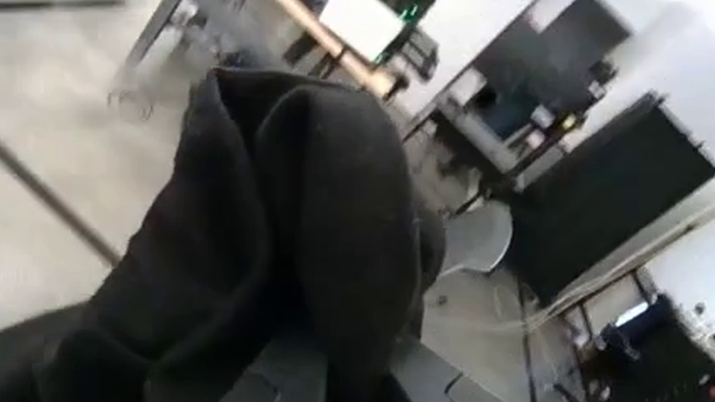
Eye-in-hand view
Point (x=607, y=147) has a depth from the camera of 491 cm.
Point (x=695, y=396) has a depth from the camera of 189 cm.
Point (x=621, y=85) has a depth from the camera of 464 cm.
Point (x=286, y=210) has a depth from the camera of 9 cm.
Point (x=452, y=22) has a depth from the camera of 428 cm.
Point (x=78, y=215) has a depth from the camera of 202 cm.
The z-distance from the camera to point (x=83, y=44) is 290 cm.
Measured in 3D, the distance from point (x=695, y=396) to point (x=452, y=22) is 310 cm.
